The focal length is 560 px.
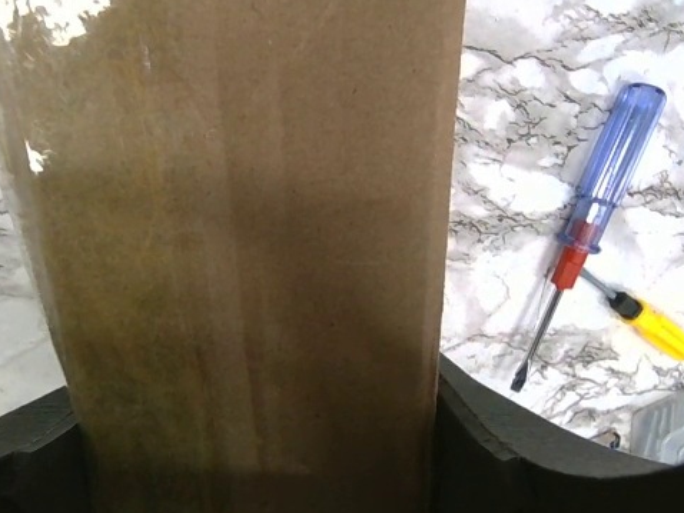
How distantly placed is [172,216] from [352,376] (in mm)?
36

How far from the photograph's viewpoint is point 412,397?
0.299ft

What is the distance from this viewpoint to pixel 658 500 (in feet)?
0.137

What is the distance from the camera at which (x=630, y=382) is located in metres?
0.429

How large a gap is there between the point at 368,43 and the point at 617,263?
35.5 cm

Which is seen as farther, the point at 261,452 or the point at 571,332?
the point at 571,332

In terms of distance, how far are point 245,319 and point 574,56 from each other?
0.289 metres

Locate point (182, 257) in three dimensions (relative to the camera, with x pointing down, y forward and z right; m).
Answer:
(0.000, 0.074, -0.021)

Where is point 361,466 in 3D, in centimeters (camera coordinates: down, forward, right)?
(3.5, 9.1, 0.3)

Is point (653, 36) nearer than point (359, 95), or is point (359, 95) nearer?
point (359, 95)

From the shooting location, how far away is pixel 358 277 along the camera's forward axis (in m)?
0.080

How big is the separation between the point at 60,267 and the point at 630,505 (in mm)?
68

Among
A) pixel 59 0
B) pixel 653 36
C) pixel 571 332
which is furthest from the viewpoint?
pixel 571 332

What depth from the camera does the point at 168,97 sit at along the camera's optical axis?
6.6cm

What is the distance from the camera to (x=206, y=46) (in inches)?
2.56

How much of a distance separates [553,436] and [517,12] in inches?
10.11

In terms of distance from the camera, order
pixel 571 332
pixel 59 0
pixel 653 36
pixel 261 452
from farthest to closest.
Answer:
pixel 571 332
pixel 653 36
pixel 261 452
pixel 59 0

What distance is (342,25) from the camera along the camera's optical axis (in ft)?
0.220

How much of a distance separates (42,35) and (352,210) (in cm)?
4.3

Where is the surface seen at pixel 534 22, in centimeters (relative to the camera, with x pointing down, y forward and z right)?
(-11.8, 28.9, 9.6)

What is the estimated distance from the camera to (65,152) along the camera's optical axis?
6.6 cm

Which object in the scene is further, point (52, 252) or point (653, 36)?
point (653, 36)

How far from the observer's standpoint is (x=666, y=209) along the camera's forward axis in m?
0.373
